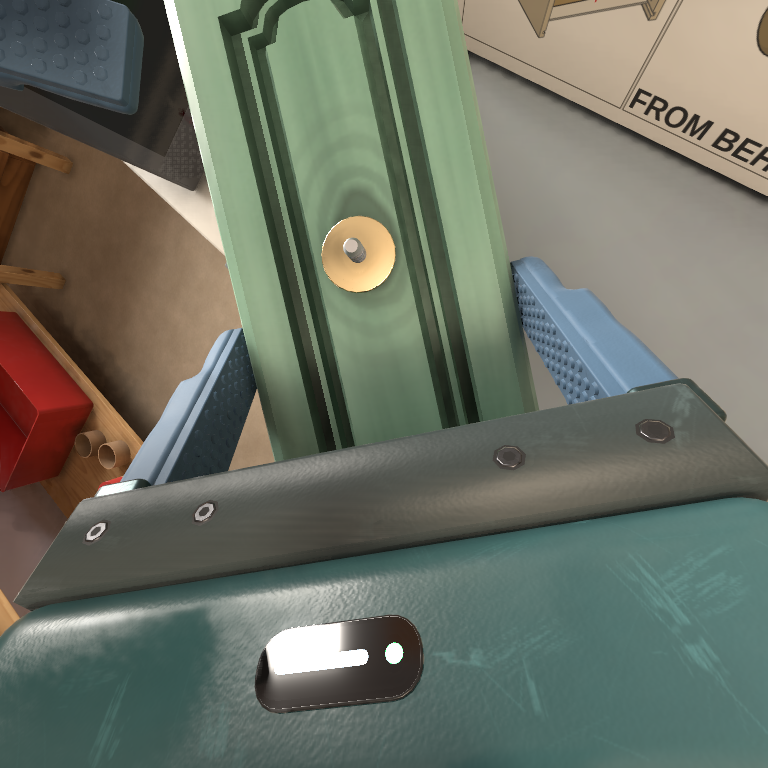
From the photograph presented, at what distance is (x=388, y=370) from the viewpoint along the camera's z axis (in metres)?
0.14

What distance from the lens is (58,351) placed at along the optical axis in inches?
52.94

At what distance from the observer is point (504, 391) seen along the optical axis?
13.4 cm

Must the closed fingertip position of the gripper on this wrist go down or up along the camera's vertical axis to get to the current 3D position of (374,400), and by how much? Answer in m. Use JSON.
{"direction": "down", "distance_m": 0.031}

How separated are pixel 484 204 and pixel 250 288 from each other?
0.283ft

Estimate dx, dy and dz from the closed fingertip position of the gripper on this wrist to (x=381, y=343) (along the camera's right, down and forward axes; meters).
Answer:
(0.002, 0.011, -0.012)

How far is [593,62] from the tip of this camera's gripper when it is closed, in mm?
174

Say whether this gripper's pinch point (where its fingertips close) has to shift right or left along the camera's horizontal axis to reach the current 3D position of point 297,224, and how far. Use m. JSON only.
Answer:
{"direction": "left", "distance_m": 0.029}

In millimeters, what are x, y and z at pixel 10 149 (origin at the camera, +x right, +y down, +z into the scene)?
(-1280, -804, 1348)

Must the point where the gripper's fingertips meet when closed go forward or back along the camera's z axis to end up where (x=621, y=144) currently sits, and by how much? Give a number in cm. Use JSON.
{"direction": "forward", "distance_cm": 6.0}

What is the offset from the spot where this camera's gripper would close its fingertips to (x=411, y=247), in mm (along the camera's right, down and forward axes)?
(12, -24, -10)

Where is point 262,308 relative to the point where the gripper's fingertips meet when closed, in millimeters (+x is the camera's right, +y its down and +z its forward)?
(-41, -2, -8)

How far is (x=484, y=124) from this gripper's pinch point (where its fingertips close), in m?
0.17

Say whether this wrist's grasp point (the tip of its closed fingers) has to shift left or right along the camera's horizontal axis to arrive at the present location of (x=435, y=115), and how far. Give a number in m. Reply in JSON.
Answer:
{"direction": "right", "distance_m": 0.020}

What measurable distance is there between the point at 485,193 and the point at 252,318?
9.1 centimetres

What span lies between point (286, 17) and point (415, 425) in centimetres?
14.5

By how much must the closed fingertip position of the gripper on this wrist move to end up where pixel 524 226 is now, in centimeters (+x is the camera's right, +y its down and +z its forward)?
(8.5, -6.7, 8.1)

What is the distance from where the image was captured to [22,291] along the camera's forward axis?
5.583 ft

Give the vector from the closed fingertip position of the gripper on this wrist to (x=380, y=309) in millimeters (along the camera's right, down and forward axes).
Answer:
(1, -1, -13)

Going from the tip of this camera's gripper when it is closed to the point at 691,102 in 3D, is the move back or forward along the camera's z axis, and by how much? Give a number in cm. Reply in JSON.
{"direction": "forward", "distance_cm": 2.9}
